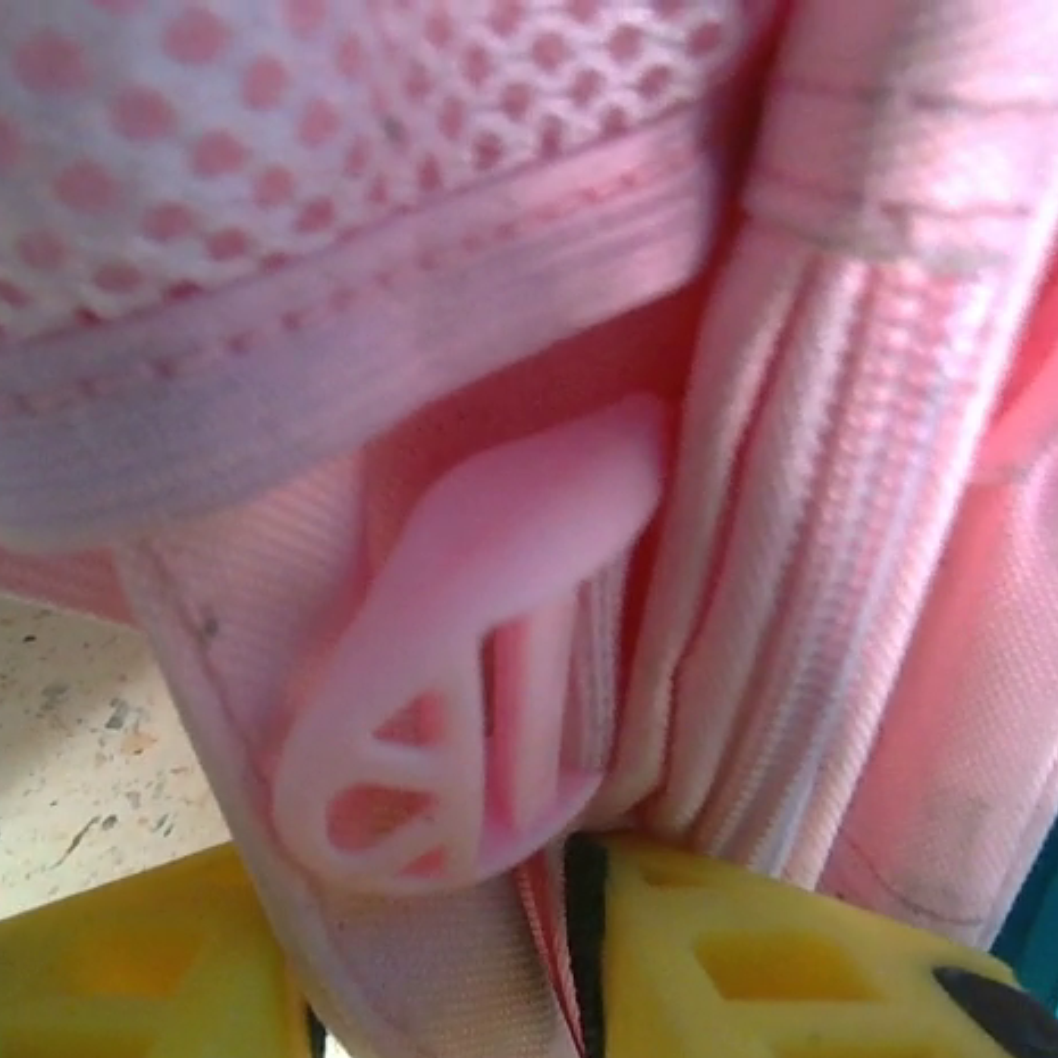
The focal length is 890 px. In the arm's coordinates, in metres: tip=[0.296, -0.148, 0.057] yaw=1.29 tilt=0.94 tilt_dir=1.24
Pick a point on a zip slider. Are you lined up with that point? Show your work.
Zip slider: pixel (431, 772)
Going straight down, the gripper lands at: (166, 698)
Error right in the picture ≈ -0.018 m (measured parallel to the ground, though from here the point appears right of the landing spot)
Error up in the picture ≈ 0.034 m (measured parallel to the ground, though from here the point appears below the landing spot)
Picture right, in the arm's axes = (cos(yaw), sin(yaw)) = (cos(1.29), sin(1.29)) = (0.277, 0.961)
Picture up, in the arm's axes = (-sin(yaw), cos(yaw)) = (-0.961, 0.277)
Move = error right × picture right + error up × picture up = -0.018 × (0.277, 0.961) + 0.034 × (-0.961, 0.277) = (-0.038, -0.008) m
Goal = tip + move = (0.296, -0.148) + (-0.038, -0.008) = (0.258, -0.156) m
Length of the move = √((-0.038)² + (-0.008)²) = 0.039 m
Lined up (within 0.02 m)? 0.039 ≥ 0.02, so no
